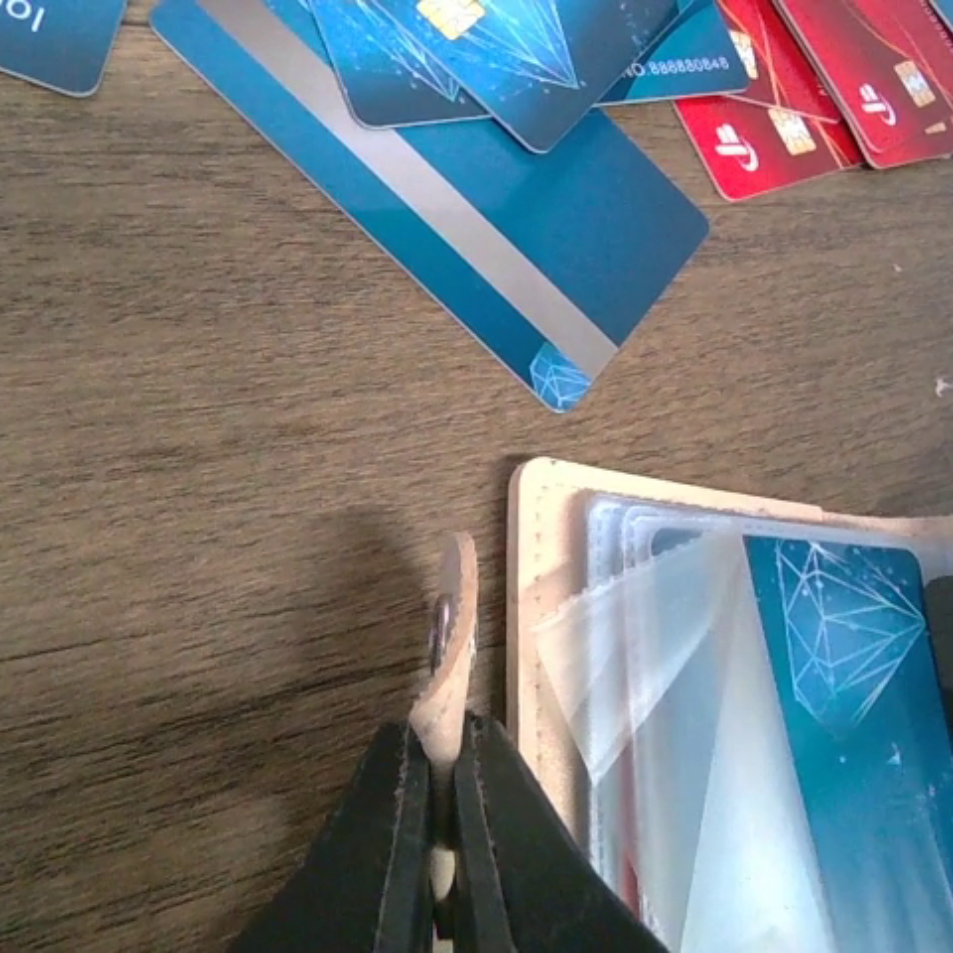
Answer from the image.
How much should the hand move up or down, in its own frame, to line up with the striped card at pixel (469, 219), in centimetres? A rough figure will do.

up by 6 cm

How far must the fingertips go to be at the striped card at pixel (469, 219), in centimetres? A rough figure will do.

8 cm

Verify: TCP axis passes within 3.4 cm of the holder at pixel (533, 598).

yes

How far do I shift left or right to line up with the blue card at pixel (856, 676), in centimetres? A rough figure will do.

right by 6 cm

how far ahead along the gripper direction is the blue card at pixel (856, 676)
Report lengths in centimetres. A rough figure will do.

2 cm

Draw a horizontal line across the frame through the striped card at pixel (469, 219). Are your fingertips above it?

no

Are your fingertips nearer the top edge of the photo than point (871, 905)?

yes

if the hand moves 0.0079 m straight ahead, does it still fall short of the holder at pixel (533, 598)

yes

